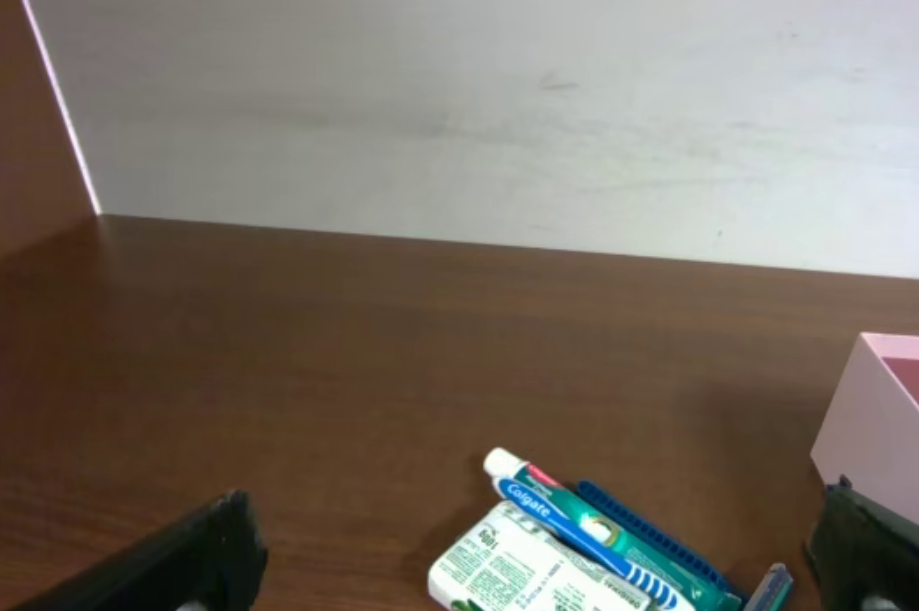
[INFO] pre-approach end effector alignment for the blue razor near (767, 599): right 4.1 inches, down 6.3 inches
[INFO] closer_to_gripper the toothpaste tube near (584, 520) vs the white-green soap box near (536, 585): the white-green soap box
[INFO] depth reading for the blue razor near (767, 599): 10.3 inches
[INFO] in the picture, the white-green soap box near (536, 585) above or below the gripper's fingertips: below
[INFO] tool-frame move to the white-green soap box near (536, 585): left 0.1 inches, down 5.4 inches, forward 3.8 inches
